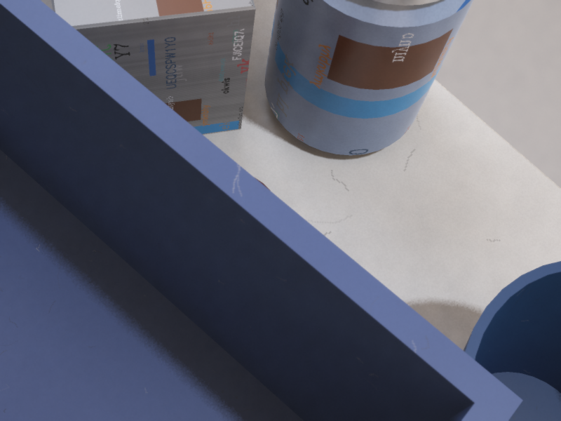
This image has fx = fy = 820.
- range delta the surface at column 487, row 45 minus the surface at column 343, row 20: 38.9 inches
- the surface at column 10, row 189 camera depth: 11.9 inches
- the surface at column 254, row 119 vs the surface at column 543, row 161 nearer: The surface at column 254, row 119
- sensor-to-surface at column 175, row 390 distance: 11.0 inches
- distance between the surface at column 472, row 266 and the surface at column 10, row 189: 6.9 inches
